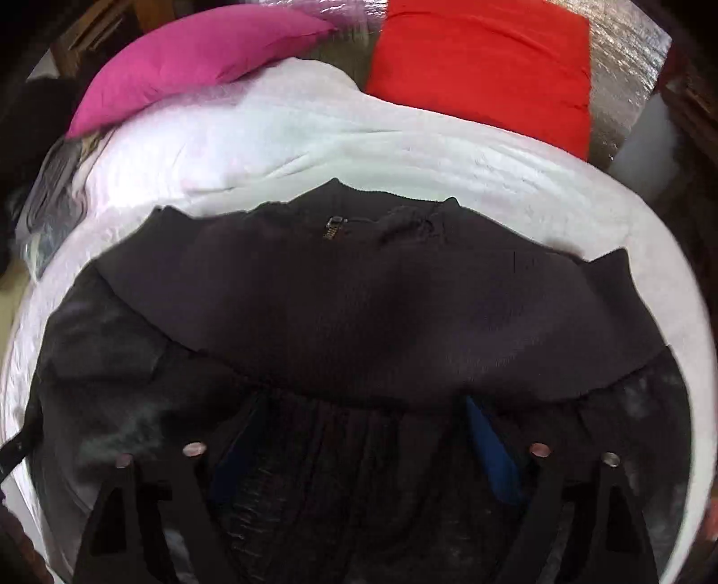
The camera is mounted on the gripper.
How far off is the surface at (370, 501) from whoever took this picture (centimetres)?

8.4

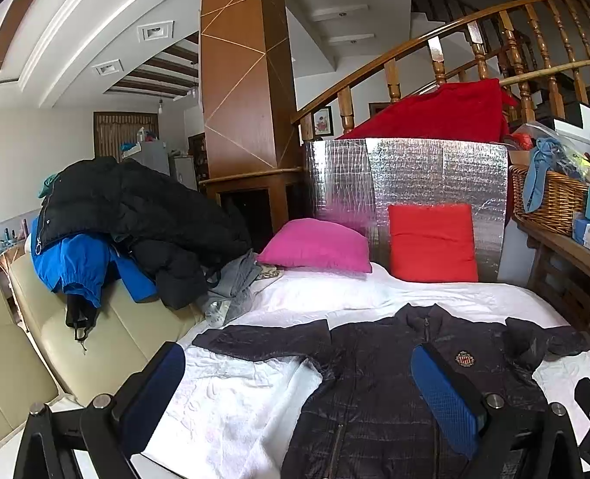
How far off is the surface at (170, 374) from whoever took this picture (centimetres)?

9.0

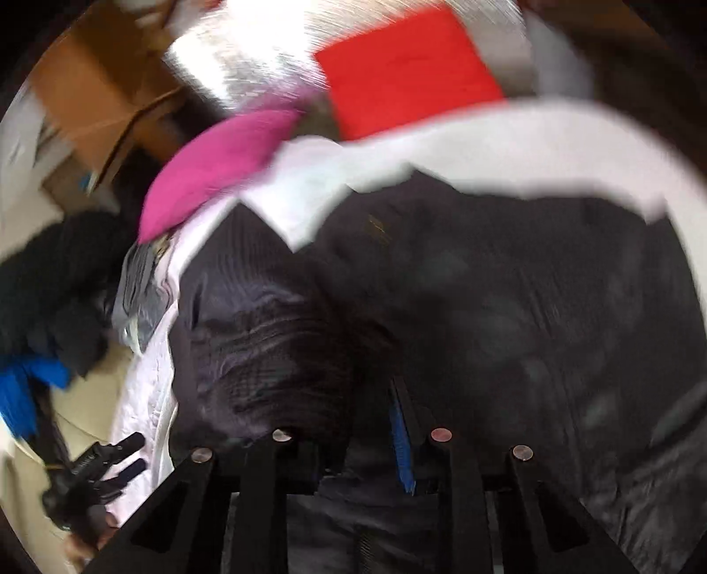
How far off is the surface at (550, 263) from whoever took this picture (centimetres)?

14.3

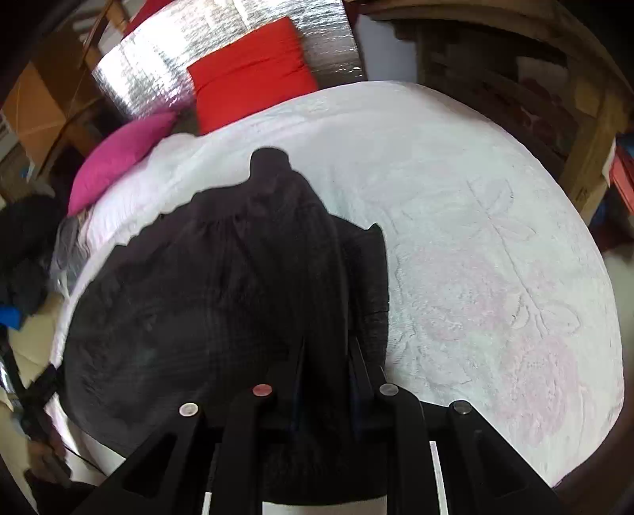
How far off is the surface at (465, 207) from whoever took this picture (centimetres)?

20.3

